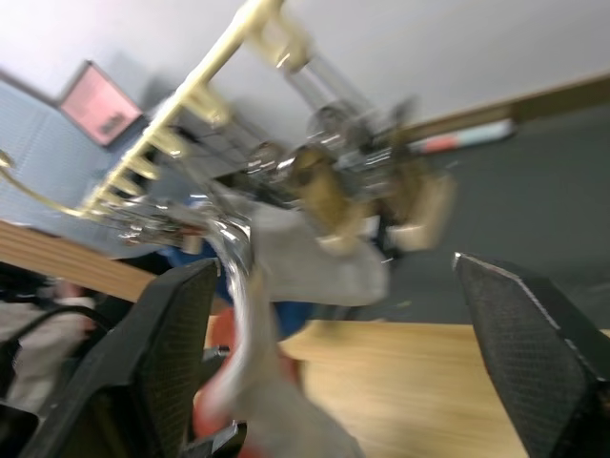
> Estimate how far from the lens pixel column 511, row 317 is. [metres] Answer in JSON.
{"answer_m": 0.08}
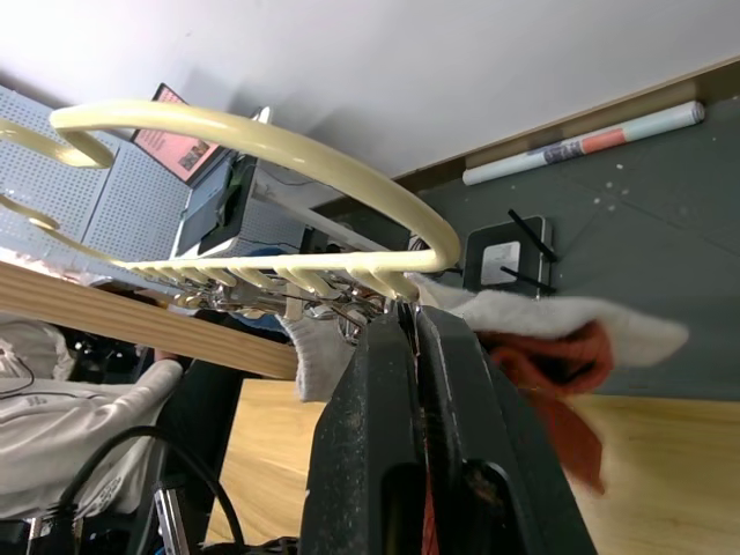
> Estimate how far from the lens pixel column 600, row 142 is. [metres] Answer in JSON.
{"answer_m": 1.06}
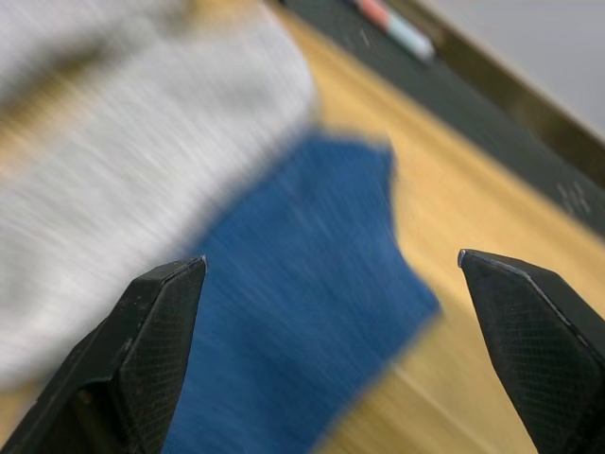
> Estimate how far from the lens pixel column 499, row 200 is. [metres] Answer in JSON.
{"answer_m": 0.18}
